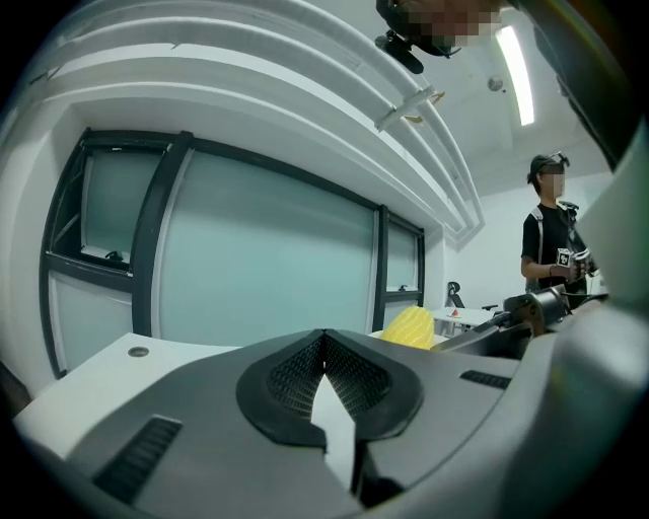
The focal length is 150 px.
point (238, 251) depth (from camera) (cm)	76.5
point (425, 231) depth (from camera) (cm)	176.6
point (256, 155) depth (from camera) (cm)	77.6
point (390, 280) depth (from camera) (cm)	143.0
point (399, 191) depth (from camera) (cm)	107.8
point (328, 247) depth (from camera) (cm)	107.1
